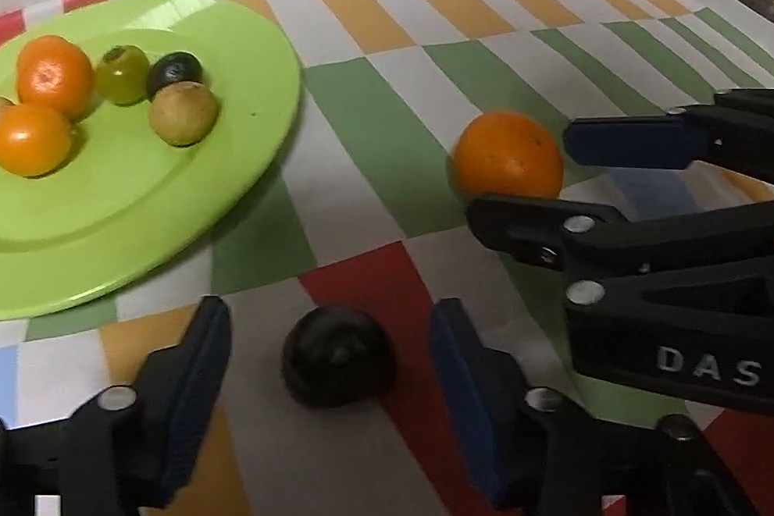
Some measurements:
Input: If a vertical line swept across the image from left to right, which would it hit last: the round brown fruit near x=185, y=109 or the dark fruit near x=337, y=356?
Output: the dark fruit
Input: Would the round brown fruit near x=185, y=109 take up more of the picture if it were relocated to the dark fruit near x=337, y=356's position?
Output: yes
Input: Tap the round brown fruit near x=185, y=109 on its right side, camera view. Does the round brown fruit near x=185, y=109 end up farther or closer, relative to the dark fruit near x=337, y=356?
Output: farther
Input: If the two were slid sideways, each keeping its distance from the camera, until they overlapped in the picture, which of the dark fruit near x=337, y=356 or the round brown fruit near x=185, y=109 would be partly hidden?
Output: the round brown fruit
